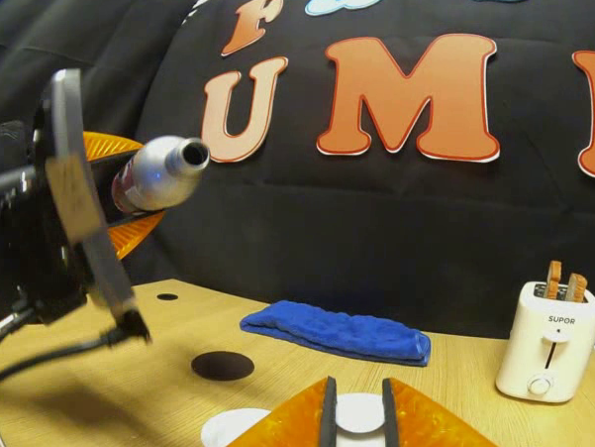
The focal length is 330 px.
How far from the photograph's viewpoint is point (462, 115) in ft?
1.56

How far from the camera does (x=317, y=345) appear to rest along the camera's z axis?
504 mm

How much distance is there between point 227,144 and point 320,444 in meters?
0.83

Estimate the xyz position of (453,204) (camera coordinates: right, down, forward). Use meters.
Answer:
(0.273, -0.041, 0.503)

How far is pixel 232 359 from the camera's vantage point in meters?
0.45

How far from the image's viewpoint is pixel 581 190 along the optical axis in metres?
0.36

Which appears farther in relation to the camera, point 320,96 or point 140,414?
point 320,96

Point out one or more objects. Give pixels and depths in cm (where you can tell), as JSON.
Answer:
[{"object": "white lid", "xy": [359, 415]}, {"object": "dark round coaster", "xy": [222, 365], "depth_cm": 42.7}, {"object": "cream toaster", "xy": [548, 339], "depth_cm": 24.1}, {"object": "folded blue cloth", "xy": [338, 331], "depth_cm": 52.4}, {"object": "bottle", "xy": [166, 164]}, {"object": "wooden table", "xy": [115, 413]}]

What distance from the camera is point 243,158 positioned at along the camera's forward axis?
2.572ft

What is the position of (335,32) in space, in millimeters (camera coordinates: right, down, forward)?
(66, -540, 645)

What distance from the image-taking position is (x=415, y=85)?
52.6 cm

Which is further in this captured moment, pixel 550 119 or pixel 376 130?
pixel 376 130

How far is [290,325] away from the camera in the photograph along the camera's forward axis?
21.34 inches

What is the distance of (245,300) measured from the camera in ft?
2.53

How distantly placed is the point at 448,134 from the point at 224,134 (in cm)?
58.8

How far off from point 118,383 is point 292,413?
379mm

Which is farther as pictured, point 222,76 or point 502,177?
point 222,76

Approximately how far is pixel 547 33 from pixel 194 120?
3.163 feet
